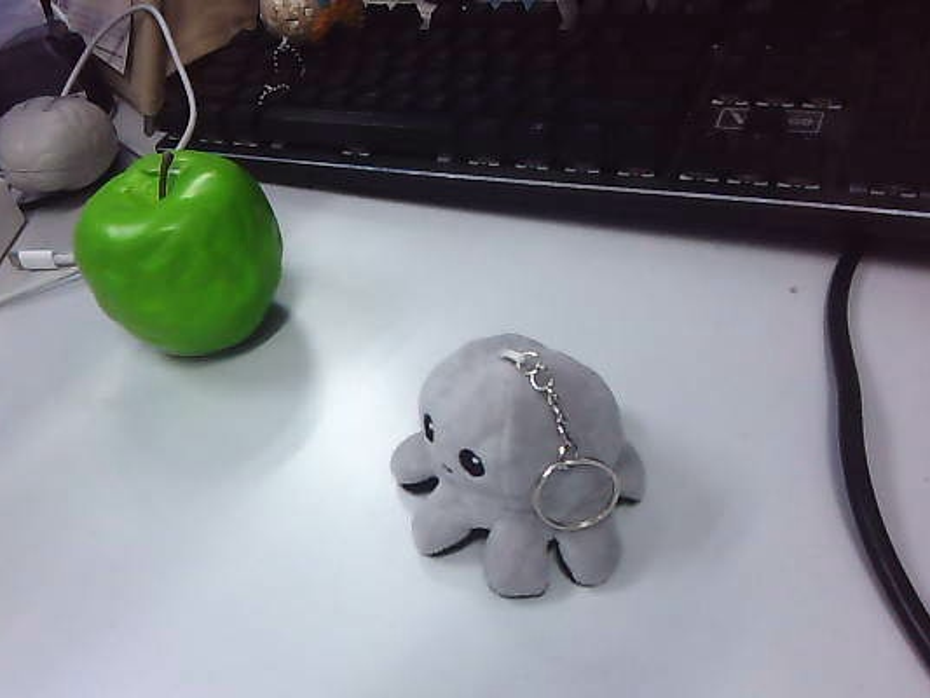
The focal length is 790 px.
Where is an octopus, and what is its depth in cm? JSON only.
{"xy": [485, 444], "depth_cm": 22.7}
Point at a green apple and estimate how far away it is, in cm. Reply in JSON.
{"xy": [177, 239], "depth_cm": 29.7}
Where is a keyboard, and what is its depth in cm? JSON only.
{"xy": [808, 117], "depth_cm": 33.1}
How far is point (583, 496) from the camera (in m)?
0.231
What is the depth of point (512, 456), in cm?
22.4
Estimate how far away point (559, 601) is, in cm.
24.0
